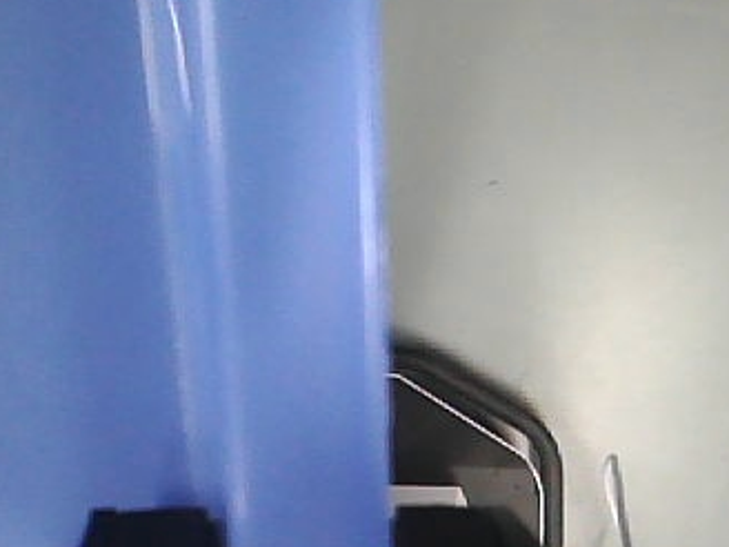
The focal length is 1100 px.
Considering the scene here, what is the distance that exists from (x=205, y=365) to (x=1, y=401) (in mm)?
41

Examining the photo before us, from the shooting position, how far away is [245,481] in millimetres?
101

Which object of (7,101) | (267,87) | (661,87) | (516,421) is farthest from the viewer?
(516,421)

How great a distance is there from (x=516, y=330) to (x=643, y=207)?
0.159m

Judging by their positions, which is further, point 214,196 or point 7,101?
point 7,101

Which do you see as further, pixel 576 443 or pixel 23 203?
pixel 576 443

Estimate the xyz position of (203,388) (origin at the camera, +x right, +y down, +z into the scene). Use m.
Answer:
(-0.021, 0.015, 0.140)

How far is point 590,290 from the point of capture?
0.955m

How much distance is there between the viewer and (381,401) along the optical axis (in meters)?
0.101

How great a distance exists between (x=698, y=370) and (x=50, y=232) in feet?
2.817

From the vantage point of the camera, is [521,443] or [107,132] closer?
[107,132]

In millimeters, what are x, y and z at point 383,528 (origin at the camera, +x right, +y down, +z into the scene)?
(2, 23, 100)

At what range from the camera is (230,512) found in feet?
0.338

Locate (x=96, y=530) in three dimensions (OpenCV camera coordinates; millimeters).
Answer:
(-26, 25, 103)

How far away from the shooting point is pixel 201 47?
9.6cm

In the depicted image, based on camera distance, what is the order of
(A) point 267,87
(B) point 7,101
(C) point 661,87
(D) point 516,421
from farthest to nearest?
(D) point 516,421 > (C) point 661,87 > (B) point 7,101 > (A) point 267,87

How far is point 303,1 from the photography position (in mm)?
94

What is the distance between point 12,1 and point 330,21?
2.54 inches

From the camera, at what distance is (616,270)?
3.104ft

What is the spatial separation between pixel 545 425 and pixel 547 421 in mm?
121

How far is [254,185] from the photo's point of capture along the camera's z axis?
0.318 ft

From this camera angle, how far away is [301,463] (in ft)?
0.330
